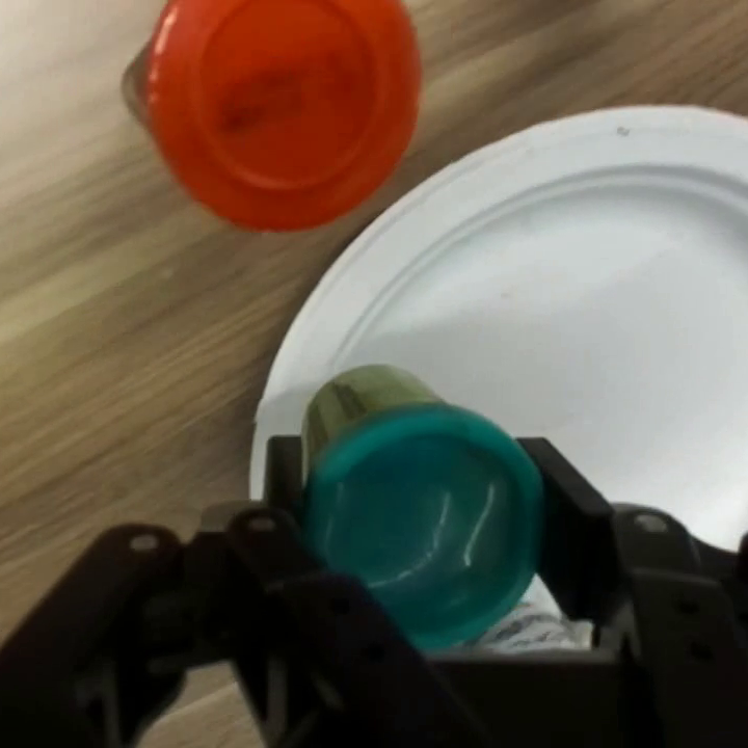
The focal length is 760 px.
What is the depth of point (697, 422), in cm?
27.0
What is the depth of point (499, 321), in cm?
25.0
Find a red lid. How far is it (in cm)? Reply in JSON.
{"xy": [284, 76], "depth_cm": 11.8}
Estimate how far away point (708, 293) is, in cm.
25.1
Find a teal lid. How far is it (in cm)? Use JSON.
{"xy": [422, 523], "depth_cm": 15.7}
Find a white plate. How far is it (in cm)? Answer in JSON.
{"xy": [625, 282], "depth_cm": 24.9}
